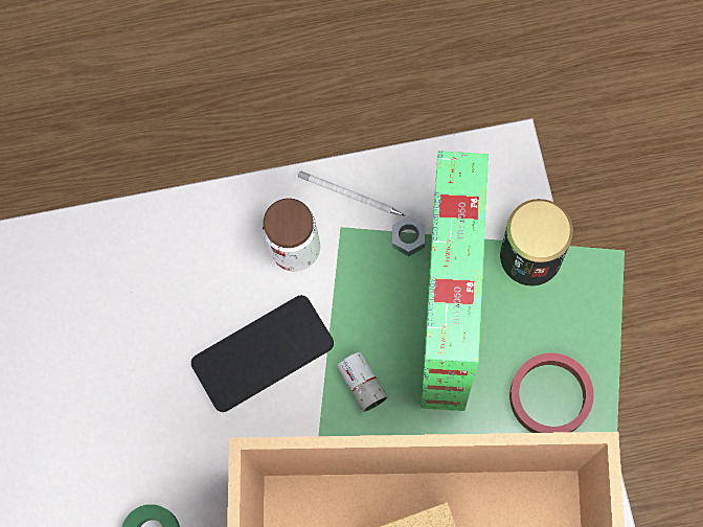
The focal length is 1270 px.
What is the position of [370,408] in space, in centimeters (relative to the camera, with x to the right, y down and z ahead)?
(2.2, 16.6, 146.0)

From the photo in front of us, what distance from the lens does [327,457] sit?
4.280 ft

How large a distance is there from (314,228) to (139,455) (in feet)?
1.080

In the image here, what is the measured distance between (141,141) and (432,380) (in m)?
1.115

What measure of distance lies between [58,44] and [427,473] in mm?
1247

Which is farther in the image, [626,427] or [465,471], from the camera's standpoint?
[626,427]

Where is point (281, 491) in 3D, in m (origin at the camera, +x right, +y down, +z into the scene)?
(-0.079, 0.259, 1.444)

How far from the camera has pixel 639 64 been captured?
226.7 cm

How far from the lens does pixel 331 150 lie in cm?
224.3

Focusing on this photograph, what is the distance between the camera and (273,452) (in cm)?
126.3

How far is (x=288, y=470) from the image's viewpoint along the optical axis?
1401 mm

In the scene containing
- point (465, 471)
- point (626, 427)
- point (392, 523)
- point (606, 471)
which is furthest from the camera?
point (626, 427)

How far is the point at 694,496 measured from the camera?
6.727ft

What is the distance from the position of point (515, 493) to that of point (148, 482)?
41.8cm

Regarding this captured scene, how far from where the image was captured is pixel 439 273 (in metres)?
1.224

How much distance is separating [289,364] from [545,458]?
0.326m

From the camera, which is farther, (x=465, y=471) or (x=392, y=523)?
(x=465, y=471)

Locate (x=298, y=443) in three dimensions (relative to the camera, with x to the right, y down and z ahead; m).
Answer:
(-0.051, 0.176, 1.241)

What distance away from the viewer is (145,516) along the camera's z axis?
56.19 inches

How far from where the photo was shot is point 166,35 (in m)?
2.318

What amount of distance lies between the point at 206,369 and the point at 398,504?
0.271m

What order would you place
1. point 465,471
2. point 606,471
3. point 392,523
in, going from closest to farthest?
point 606,471 < point 392,523 < point 465,471
